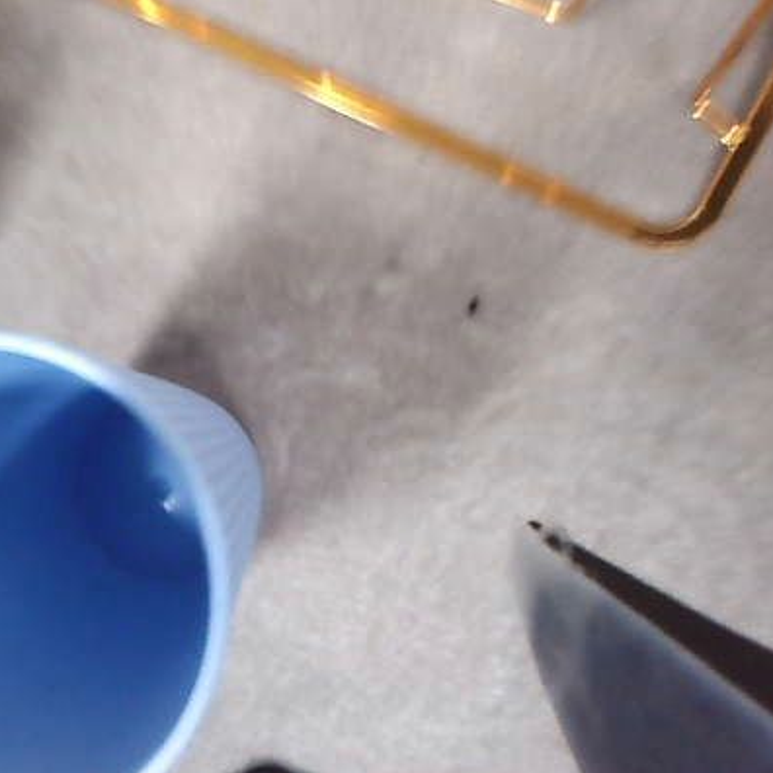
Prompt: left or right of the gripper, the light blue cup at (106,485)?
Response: Left

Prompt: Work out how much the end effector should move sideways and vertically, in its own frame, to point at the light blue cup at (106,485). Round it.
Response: 4 centimetres to the left and 5 centimetres down

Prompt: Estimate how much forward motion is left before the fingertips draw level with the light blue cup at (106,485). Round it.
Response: Roughly 12 centimetres

